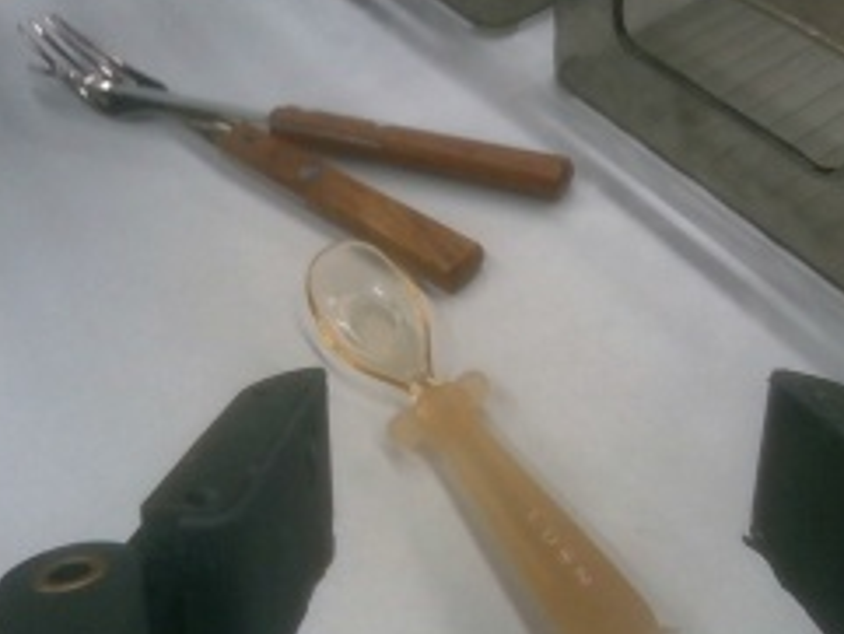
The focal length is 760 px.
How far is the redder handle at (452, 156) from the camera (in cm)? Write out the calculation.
Physical size ≈ 9.9 cm
Edges: (270, 120), (568, 180)
Size in the image = √((568 − 270)² + (180 − 120)²) = 304 px
Distance from the camera = focal length × physical size / size in the image = 760 × 9.9 / 304 = 24.8 cm
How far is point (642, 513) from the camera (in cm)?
17.5
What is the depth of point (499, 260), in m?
0.22
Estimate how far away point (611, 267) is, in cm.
21.7
